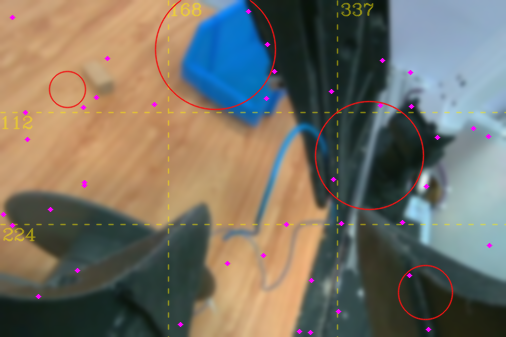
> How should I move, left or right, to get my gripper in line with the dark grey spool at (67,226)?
left
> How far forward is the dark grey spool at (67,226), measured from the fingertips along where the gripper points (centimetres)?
~7.1 cm
